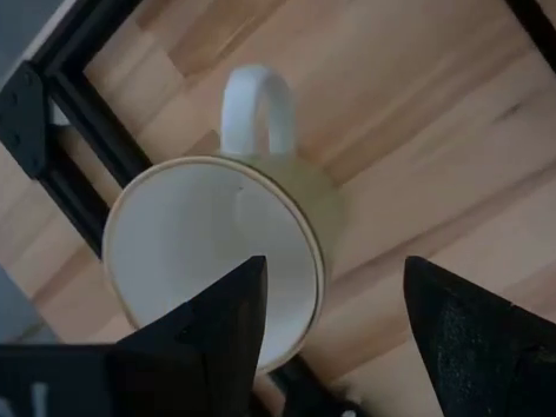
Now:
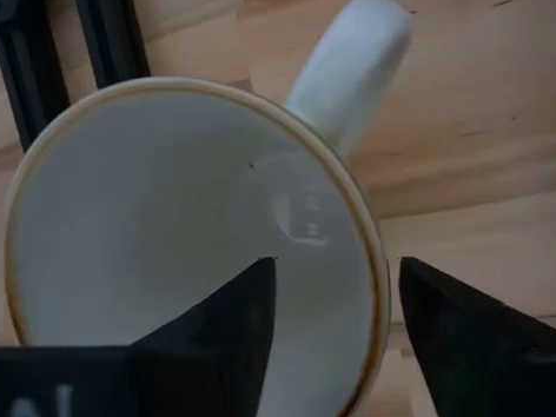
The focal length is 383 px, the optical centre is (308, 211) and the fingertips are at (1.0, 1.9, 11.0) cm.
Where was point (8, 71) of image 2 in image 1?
[60, 200]
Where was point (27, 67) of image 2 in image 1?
[70, 193]
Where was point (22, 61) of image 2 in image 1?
[65, 190]
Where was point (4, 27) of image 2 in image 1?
[44, 173]
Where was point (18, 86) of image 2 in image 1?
[71, 209]
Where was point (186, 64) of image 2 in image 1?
[168, 140]
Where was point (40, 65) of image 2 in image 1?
[77, 187]
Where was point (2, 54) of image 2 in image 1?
[51, 191]
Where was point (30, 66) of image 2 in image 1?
[71, 191]
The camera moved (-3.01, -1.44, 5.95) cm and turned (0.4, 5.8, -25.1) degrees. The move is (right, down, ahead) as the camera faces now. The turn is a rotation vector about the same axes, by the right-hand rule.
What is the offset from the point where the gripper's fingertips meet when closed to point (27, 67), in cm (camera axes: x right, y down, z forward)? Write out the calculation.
Same point in image 1: (70, 193)
Lens distortion: small
With the camera's turn undone = (70, 193) rotated by (-0.4, -5.8, 25.1) degrees = (47, 80)
Shift in x = 47 - 27 = 20 px
Pixels from centre = 47 - 308 = -261 px
Depth = (focal length * move right - pixels from centre * move ahead) / shift = (383 * (-3.01) - (-261) * 5.95) / 20 = (-1152.83 - (-1552.95)) / 20 = 400.12 / 20 = 20.0 cm
Right of the camera ≈ -14.9 cm
Down from the camera ≈ -7.6 cm
Offset = (right, down, depth) - fingertips = (-14.9, -7.6, 20.0) - (1.0, 1.9, 11.0) = (-15.9, -9.5, 9.0) cm
Is that point where the fingertips would close? no
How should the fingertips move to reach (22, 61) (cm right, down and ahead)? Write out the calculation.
Same point in image 1: (65, 190)
Lens distortion: small
With the camera's turn undone = (65, 190) rotated by (-0.4, -5.8, 25.1) degrees = (43, 74)
Shift in x = 43 - 22 = 21 px
Pixels from centre = 43 - 308 = -265 px
Depth = (focal length * move right - pixels from centre * move ahead) / shift = (383 * (-3.01) - (-265) * 5.95) / 21 = (-1152.83 - (-1576.75)) / 21 = 423.92 / 21 = 20.2 cm
Right of the camera ≈ -15.3 cm
Down from the camera ≈ -8.0 cm
Offset = (right, down, depth) - fingertips = (-15.3, -8.0, 20.2) - (1.0, 1.9, 11.0) = (-16.3, -9.9, 9.2) cm
Is that point where the fingertips would close? no
